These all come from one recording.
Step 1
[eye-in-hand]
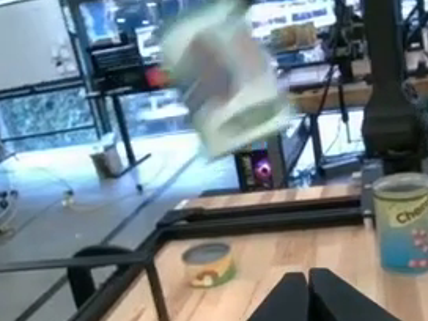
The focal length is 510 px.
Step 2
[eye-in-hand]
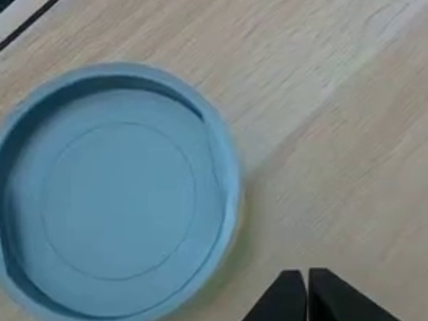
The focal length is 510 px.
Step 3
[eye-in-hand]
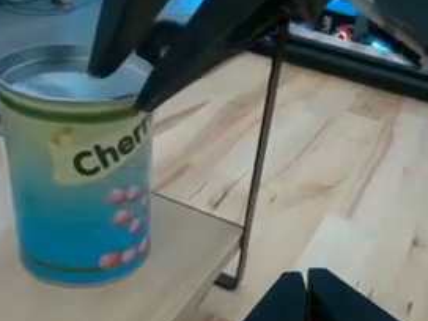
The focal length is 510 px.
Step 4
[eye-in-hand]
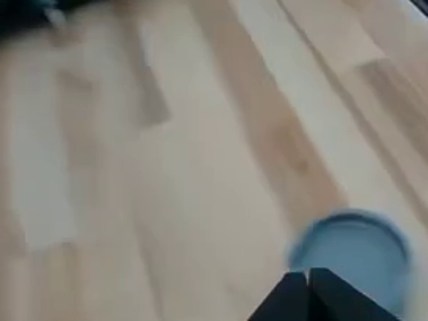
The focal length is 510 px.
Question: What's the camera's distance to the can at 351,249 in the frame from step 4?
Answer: 0.27 m

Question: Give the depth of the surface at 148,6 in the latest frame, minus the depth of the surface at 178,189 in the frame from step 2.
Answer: 0.41 m

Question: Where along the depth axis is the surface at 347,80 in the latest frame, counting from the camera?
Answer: 0.39 m

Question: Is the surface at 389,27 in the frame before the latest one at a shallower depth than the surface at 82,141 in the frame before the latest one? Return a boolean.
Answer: true

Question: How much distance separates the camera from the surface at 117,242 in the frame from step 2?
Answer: 0.12 m

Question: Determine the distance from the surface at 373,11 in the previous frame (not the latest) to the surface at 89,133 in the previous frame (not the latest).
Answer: 0.12 m

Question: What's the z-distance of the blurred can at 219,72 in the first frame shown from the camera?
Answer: 0.30 m

